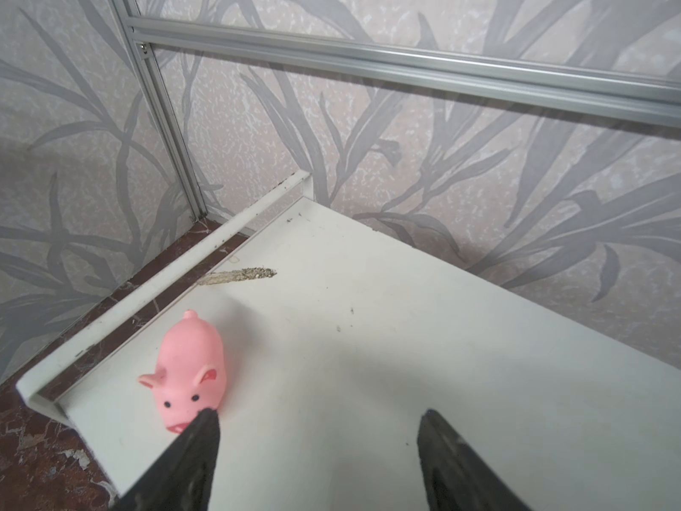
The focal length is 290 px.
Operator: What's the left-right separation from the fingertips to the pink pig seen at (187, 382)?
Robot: Estimate: 5.3 cm left.
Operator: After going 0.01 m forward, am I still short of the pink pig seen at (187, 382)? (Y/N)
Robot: Y
